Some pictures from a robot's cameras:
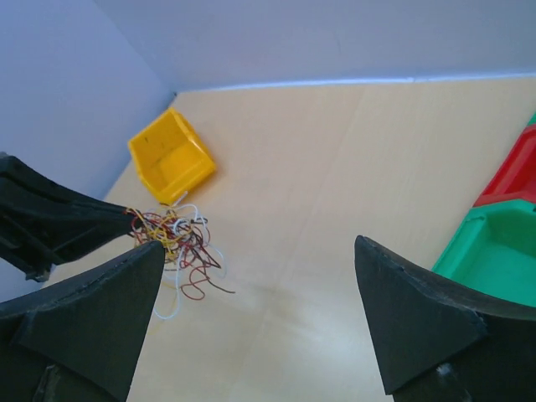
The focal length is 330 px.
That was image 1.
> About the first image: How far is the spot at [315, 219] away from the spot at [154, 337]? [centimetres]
28.6
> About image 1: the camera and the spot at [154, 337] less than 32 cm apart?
No
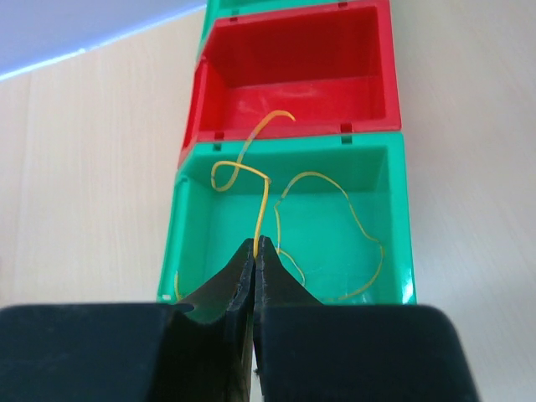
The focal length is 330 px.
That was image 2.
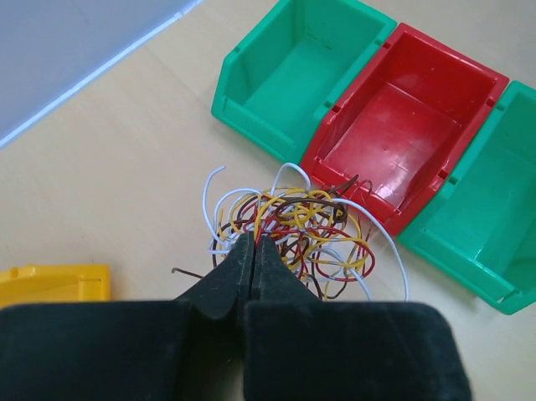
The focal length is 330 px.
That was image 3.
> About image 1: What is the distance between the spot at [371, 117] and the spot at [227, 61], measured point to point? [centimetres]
36.3
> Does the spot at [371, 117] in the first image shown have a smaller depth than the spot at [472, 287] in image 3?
No
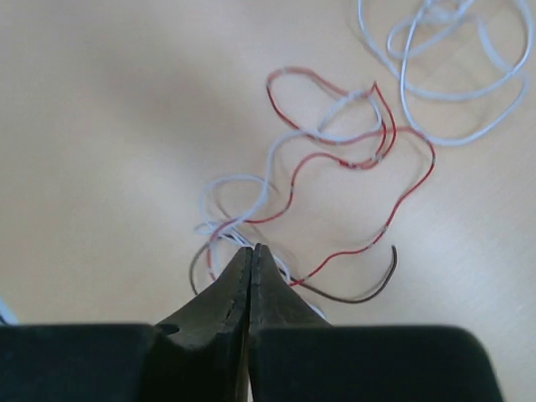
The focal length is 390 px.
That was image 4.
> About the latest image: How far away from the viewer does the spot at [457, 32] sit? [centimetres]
22.6
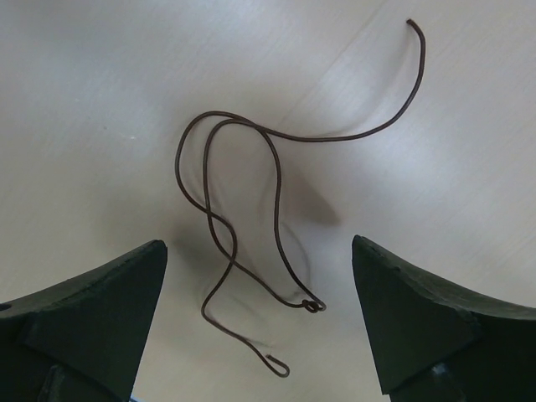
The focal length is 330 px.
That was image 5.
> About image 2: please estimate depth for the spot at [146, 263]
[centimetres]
29.8
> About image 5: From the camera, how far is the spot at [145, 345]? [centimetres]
18.4
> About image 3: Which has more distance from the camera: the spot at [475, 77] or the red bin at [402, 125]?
red bin at [402, 125]
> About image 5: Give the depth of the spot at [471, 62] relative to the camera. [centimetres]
14.0
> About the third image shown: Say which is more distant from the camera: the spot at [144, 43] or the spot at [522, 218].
spot at [144, 43]
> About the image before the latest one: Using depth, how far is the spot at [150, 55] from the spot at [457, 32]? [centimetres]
18.8
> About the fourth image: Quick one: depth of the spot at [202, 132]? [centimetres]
25.0
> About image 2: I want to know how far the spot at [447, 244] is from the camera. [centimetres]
25.3
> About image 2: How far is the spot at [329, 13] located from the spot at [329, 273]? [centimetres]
20.5
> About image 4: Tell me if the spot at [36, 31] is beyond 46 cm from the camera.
No
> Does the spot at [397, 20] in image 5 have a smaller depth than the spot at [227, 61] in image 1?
Yes
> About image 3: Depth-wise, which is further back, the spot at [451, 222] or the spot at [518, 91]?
spot at [451, 222]
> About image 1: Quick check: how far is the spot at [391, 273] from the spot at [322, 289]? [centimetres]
30.7
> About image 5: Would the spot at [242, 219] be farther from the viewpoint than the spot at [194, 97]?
Yes
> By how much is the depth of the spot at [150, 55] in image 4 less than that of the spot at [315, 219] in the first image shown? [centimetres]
20.3
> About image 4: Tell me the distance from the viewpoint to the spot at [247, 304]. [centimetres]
9.0
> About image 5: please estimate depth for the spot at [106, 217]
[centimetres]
15.5
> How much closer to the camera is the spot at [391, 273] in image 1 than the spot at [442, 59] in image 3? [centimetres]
22.3
